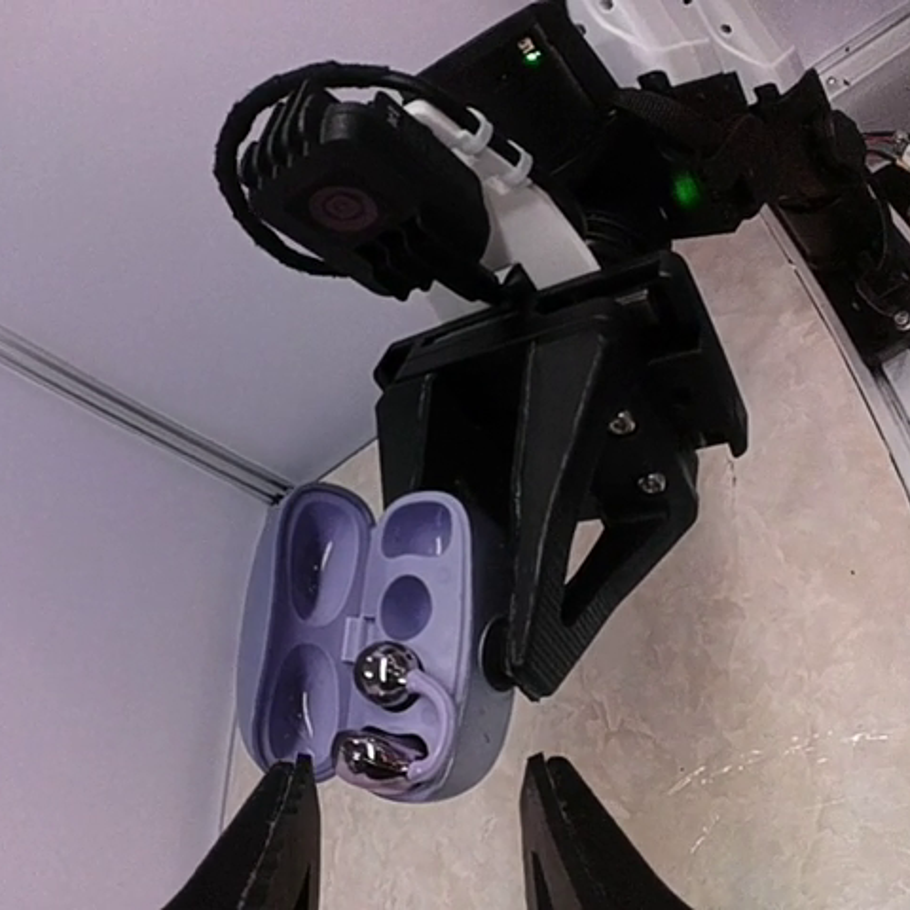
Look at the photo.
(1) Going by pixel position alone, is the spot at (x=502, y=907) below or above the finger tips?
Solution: In the picture, the spot at (x=502, y=907) is below the finger tips.
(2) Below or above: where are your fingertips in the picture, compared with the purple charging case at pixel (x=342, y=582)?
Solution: In the picture, the fingertips are below the purple charging case at pixel (x=342, y=582).
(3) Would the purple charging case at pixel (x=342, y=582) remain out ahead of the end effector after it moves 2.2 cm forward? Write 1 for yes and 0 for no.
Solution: 1
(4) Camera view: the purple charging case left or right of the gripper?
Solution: For the purple charging case, it's left.
